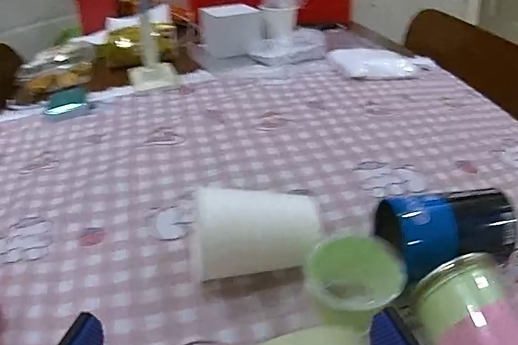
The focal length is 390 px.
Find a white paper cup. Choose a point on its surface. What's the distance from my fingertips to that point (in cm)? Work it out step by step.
Where the fingertips would meet: at (235, 313), depth ≈ 13.1 cm
White paper cup: at (244, 232), depth ≈ 25.8 cm
Ahead = object depth − fingertip depth = 25.8 − 13.1 = 12.7 cm
Right of the fingertips ≈ 0.6 cm
Down from the fingertips ≈ -2.1 cm
Straight-line distance = √(ahead² + right² + down²) = √(12.7² + 0.6² + (-2.1)²) = 12.9 cm
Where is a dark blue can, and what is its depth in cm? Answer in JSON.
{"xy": [430, 229], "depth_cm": 24.0}
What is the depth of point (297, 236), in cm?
26.7
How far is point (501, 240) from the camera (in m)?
0.242
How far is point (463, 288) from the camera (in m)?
0.198
